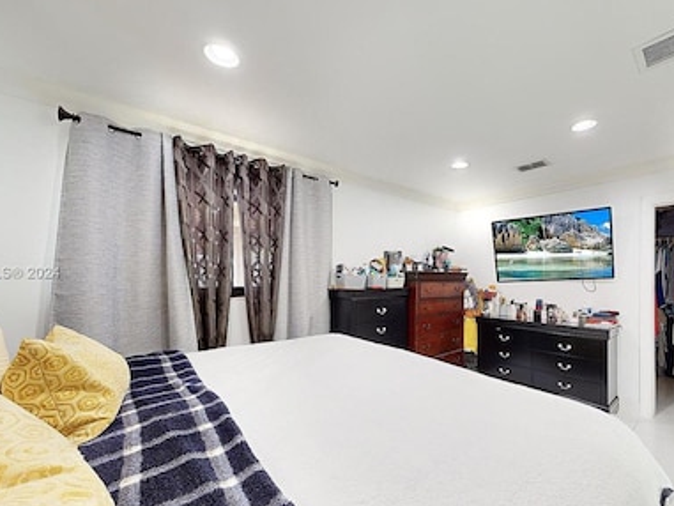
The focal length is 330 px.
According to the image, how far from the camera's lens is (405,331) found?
3012mm

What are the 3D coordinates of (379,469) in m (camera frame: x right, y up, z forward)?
(0.12, -0.54, 0.76)

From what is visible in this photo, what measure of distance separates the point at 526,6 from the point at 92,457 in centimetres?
197

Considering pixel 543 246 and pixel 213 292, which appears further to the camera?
pixel 543 246

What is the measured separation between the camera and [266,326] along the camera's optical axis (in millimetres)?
2650

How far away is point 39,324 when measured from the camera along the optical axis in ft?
7.14

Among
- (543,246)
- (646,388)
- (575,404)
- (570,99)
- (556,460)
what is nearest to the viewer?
(556,460)

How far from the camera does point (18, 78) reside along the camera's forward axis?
7.14 feet

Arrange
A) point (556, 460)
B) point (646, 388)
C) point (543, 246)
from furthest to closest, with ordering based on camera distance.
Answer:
point (543, 246) → point (646, 388) → point (556, 460)

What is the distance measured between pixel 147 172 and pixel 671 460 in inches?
150

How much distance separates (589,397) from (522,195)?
2092 mm

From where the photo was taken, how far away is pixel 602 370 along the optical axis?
7.42 ft

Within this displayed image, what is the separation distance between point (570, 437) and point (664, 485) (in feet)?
1.22

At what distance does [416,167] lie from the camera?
293cm

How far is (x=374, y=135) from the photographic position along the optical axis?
7.90 ft

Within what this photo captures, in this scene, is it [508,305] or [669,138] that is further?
[508,305]

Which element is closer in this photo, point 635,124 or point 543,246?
point 635,124

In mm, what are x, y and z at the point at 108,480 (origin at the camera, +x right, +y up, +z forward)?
(-470, -503, 800)

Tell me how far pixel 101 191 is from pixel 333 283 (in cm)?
166

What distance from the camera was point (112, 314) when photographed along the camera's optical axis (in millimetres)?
2183

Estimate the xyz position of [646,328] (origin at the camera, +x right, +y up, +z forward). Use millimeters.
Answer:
(2684, -648, 2270)

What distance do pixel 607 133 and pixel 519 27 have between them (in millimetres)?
1323

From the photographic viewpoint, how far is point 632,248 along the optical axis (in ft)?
7.89
